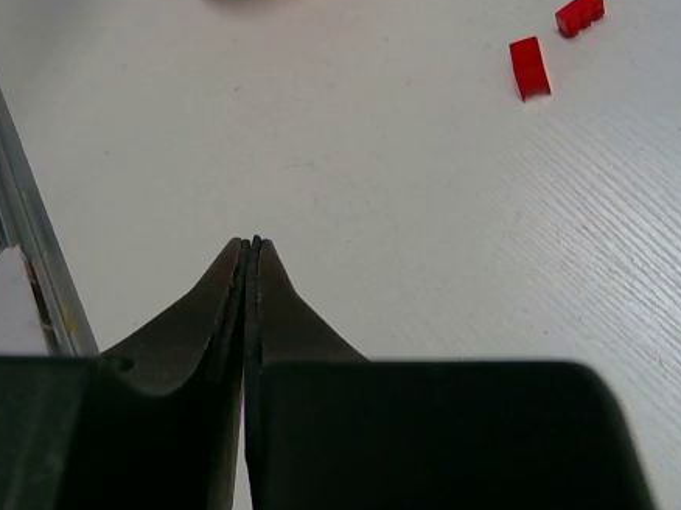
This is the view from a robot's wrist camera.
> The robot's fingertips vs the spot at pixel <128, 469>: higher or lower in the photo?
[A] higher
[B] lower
A
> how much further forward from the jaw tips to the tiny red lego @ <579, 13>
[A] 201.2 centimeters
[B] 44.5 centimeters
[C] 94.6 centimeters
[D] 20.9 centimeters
D
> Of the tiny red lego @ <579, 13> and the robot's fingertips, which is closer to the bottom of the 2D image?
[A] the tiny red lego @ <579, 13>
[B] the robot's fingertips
B
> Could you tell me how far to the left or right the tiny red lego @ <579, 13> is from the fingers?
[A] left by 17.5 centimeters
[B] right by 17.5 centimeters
B
